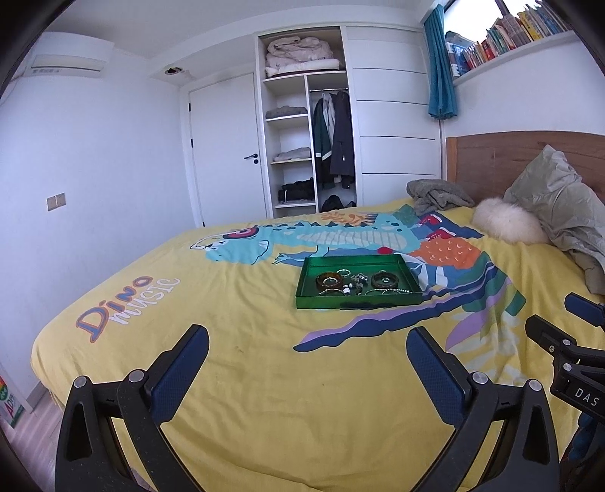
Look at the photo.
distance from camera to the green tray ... 53 centimetres.
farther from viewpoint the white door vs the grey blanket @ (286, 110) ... The white door.
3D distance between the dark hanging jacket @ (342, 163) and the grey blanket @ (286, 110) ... 65 centimetres.
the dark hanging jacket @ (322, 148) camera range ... 175 centimetres.
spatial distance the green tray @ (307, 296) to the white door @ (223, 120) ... 244 centimetres.
